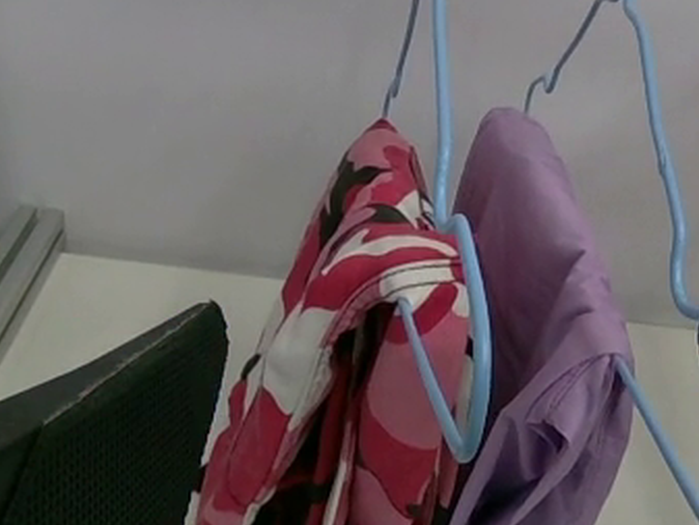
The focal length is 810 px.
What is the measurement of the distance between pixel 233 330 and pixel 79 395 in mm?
652

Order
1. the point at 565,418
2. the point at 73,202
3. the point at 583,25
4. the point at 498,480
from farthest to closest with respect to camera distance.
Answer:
the point at 73,202 → the point at 583,25 → the point at 498,480 → the point at 565,418

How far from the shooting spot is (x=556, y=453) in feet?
1.022

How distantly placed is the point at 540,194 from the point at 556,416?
0.486 feet

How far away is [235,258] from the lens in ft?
2.716

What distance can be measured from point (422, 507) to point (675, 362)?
51.2 centimetres

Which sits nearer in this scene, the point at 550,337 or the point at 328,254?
the point at 550,337

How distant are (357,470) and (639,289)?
545 mm

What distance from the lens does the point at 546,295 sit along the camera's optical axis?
35.6 centimetres

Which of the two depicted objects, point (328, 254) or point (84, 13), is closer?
point (328, 254)

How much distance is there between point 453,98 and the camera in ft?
2.335

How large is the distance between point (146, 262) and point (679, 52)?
542 millimetres

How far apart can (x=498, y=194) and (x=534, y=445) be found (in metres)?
0.175

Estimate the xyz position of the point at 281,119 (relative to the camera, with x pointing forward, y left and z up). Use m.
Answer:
(0.733, 0.059, 0.128)

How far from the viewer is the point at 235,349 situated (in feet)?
2.414

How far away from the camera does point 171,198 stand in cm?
79.0

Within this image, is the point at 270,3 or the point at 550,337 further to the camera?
the point at 270,3

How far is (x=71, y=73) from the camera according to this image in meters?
0.720

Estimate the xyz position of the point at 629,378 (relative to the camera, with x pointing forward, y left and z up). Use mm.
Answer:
(296, -105, -44)

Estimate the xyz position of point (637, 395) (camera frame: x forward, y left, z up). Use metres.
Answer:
(0.303, -0.111, -0.052)

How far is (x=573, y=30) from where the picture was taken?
0.666 metres

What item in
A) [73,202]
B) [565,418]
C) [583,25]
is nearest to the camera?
[565,418]

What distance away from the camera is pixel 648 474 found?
659mm
